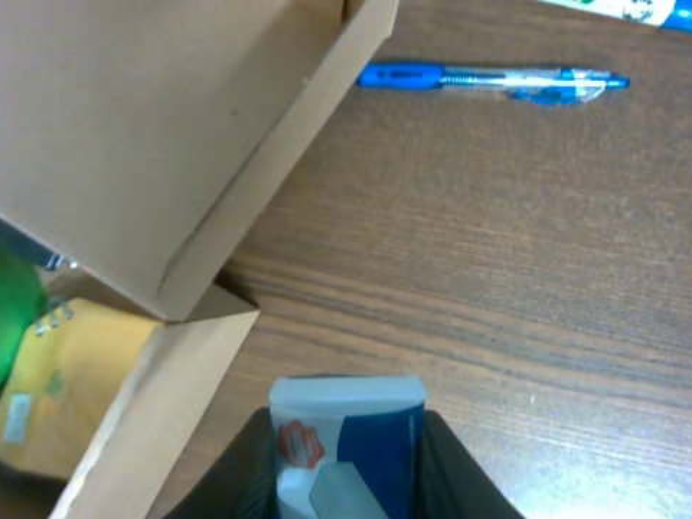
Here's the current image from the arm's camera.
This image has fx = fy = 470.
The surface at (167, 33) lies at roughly 6.7 in from the camera.
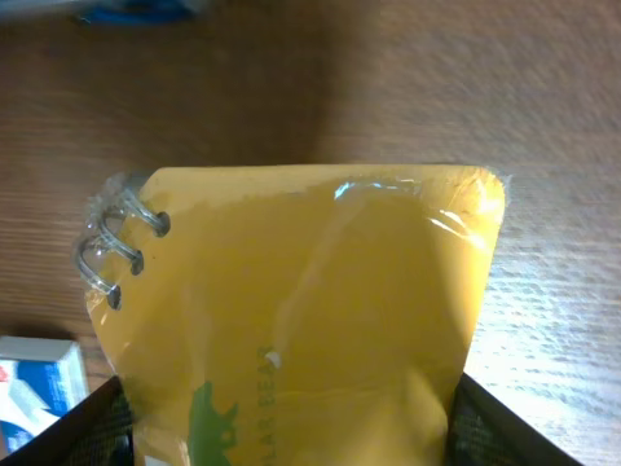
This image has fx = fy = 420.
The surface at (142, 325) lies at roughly 2.7 in from the camera.
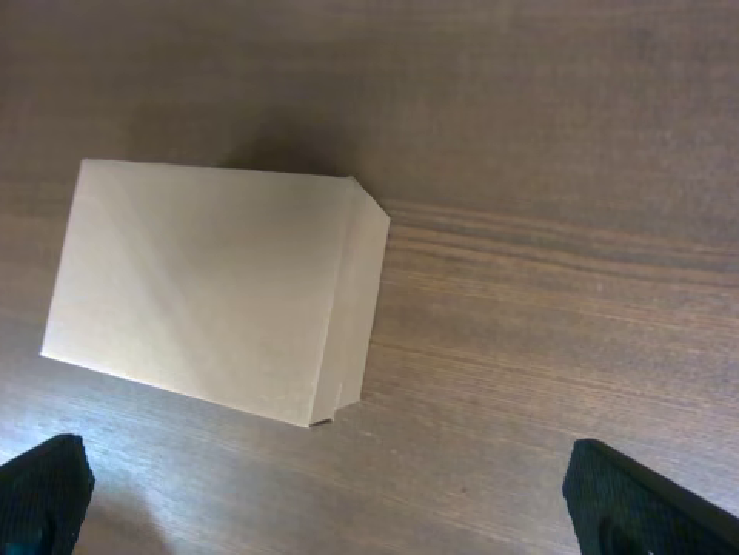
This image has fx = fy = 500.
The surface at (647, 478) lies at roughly 3.1 in from the camera.
